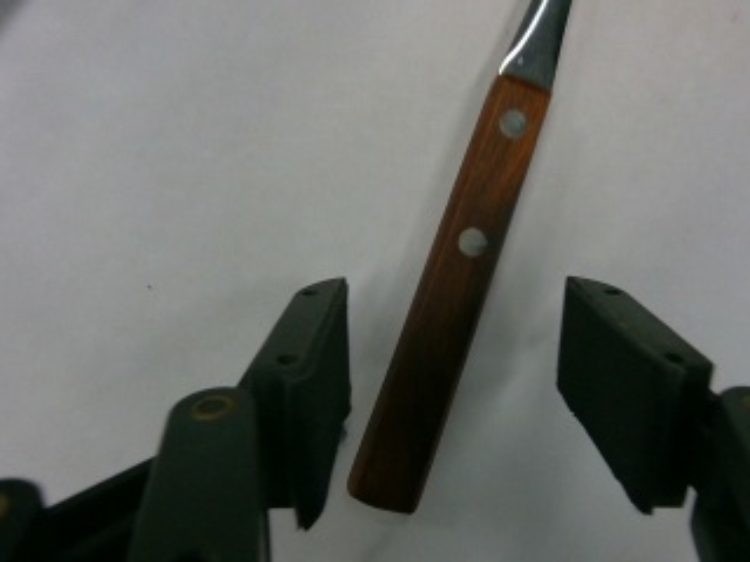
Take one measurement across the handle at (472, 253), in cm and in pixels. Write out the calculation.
True span ≈ 1.4 cm
Edge pixels: (435, 241), (495, 261)
Apparent span = √((495 - 435)² + (261 - 241)²) = 63 px
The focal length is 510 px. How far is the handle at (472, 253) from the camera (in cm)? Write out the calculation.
Distance from the camera = focal length × true span / apparent span = 510 × 1.4 / 63 = 11.3 cm
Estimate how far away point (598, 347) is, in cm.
8.5
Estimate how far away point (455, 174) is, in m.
0.118
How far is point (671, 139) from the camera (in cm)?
12.0
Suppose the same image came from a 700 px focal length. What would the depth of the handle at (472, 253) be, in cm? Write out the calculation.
Distance from the camera = focal length × true span / apparent span = 700 × 1.4 / 63 = 15.6 cm
